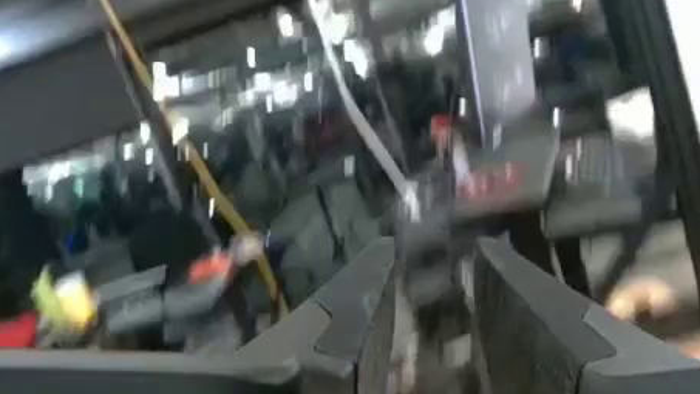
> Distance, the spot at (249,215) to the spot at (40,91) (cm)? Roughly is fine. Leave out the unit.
147
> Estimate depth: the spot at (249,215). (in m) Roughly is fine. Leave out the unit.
3.46
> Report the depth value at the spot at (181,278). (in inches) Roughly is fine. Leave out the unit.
96
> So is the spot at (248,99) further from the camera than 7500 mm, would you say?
No.
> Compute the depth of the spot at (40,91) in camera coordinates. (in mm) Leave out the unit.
3158
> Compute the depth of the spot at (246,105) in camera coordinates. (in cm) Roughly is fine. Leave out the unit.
335
